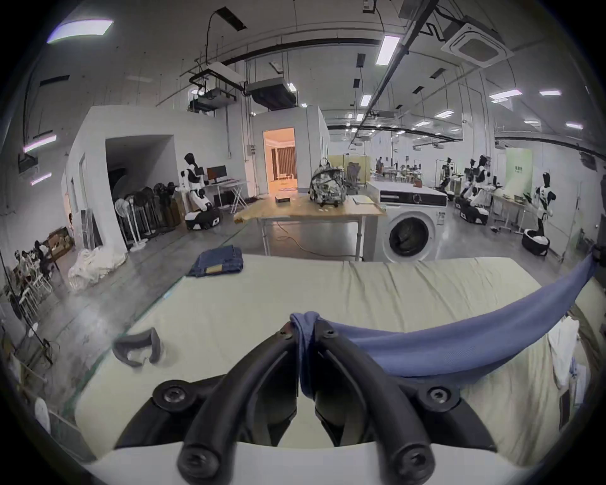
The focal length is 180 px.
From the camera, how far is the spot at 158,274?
Approximately 184.3 cm
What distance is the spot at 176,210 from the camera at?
Approximately 368.0 cm
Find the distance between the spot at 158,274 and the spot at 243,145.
Approximately 477.9 cm
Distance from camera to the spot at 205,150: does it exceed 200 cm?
Yes
